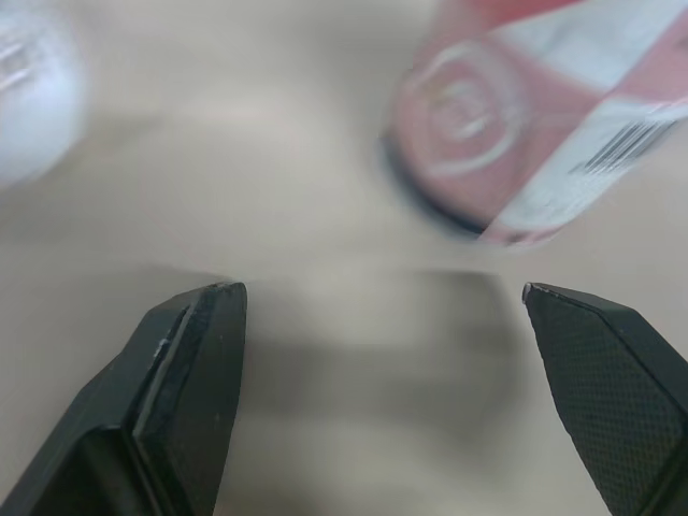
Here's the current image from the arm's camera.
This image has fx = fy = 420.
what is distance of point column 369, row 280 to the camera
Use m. 0.105 m
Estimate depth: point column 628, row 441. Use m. 0.067 m
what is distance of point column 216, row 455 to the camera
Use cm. 7.2 cm
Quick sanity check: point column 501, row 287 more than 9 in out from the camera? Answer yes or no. No
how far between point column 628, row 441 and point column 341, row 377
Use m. 0.053 m
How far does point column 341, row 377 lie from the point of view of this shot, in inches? 3.7 in
